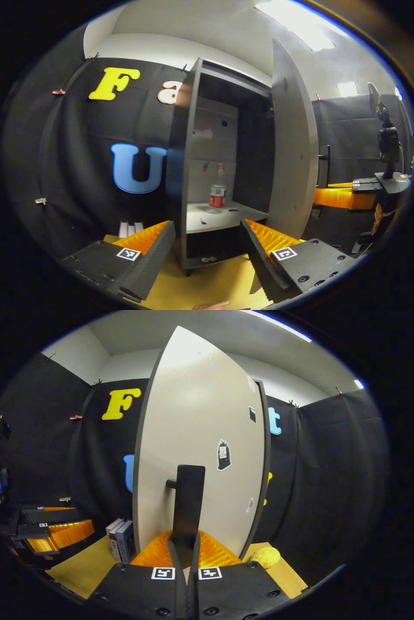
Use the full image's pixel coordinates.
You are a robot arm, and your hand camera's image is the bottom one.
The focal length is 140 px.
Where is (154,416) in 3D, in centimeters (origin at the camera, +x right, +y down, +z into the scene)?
(-5.4, -5.9, 13.0)

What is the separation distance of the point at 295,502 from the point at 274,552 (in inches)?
19.84

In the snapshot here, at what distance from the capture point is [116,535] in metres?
0.437

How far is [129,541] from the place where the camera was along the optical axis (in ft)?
1.619

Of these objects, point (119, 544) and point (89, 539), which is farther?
point (89, 539)

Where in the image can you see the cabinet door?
[201,439]

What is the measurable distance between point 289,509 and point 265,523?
0.226 metres

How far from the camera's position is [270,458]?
0.947 metres

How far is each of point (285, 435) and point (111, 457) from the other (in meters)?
1.289

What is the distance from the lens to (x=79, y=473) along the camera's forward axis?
68.0cm

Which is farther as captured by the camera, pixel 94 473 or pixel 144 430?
pixel 94 473

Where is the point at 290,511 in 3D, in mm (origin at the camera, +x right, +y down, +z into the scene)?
(681, 401, 897)

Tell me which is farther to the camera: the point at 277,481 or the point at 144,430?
the point at 277,481

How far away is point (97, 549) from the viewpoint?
1.526ft

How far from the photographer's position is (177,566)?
6.7cm

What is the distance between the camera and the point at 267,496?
0.934 metres

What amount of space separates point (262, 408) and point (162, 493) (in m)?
0.399

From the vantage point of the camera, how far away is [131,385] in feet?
2.462
